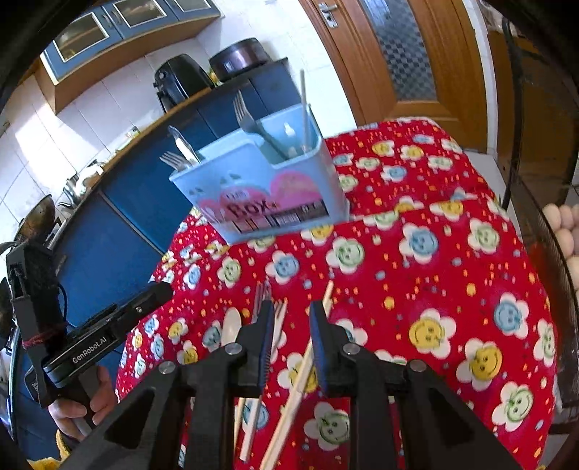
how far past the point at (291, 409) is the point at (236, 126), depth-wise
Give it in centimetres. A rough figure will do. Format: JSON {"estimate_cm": 69}
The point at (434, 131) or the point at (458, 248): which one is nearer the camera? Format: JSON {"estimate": "point at (458, 248)"}
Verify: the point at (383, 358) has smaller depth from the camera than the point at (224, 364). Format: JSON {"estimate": false}
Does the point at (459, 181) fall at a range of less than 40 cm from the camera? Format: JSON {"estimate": true}
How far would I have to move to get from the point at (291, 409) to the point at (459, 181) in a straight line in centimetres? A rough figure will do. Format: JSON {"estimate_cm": 31}
